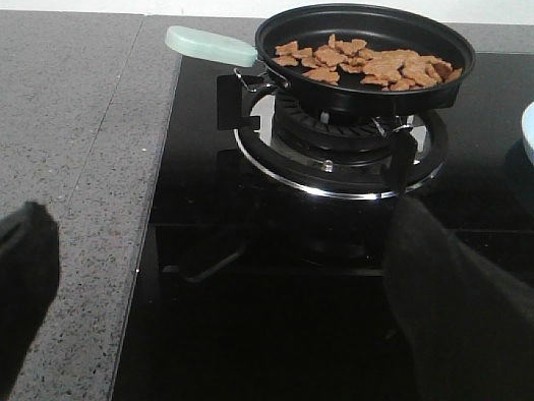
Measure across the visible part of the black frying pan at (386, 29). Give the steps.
Actual size ≈ 21.0 cm
Edges: (167, 40), (471, 70)
Size in pixels = √((471 - 167)² + (70 - 40)²) = 305 px
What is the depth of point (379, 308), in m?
0.291
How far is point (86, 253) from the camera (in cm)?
32.3
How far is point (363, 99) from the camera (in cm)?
32.9
